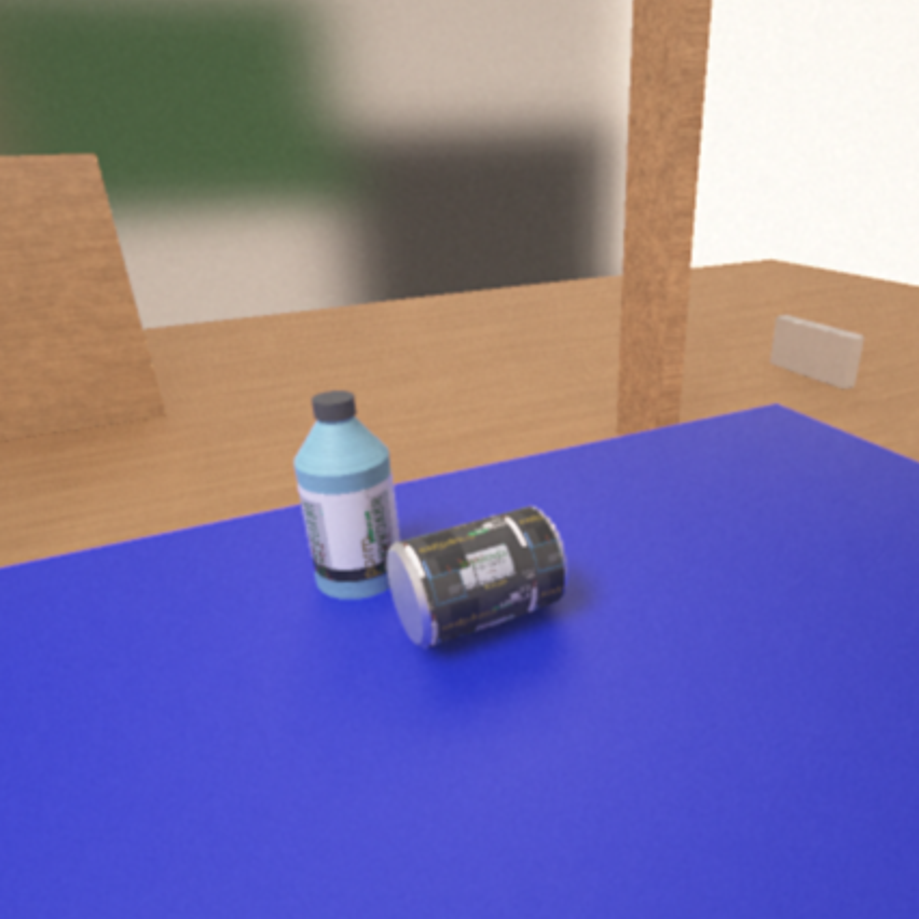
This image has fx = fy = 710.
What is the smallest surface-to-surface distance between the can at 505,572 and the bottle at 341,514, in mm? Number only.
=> 30
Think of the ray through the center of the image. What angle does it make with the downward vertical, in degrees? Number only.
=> 66
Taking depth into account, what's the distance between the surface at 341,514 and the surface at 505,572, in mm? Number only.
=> 130
